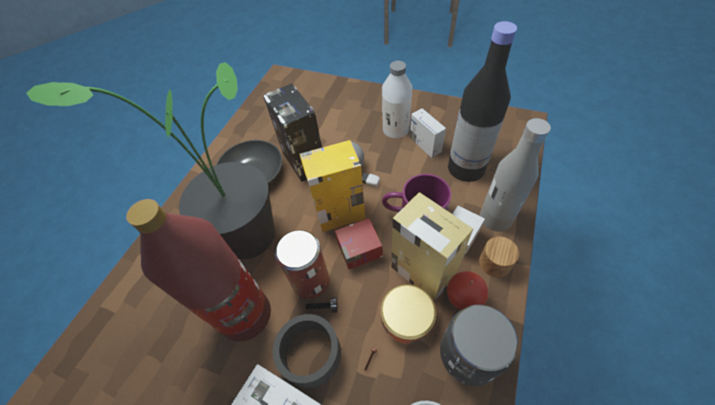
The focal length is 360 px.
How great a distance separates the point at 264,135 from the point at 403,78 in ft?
1.134

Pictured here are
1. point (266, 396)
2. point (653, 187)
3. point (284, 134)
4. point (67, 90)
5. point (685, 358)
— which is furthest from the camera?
point (653, 187)

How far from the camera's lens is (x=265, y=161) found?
31.22 inches

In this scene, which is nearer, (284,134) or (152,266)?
(152,266)

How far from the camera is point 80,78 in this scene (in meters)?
2.229

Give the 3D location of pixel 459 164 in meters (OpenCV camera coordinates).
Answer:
(0.198, -0.072, 0.703)

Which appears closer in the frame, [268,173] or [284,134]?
[284,134]

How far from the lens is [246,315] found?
525mm

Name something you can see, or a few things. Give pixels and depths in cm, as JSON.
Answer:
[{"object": "bolt", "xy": [324, 305], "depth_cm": 59.1}, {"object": "box", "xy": [427, 245], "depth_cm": 48.1}, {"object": "bottle", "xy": [396, 101], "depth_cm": 73.0}]

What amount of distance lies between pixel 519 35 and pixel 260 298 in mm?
2285

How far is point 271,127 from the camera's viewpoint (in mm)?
859

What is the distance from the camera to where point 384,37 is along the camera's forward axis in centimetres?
218.5

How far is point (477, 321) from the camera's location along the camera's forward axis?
0.477 m

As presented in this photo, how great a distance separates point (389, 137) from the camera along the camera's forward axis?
2.681ft

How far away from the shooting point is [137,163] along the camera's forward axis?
1787 mm

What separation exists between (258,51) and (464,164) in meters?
1.978

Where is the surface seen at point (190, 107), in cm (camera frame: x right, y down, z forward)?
(-91.4, -52.1, 200.2)

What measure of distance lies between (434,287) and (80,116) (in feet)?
7.498
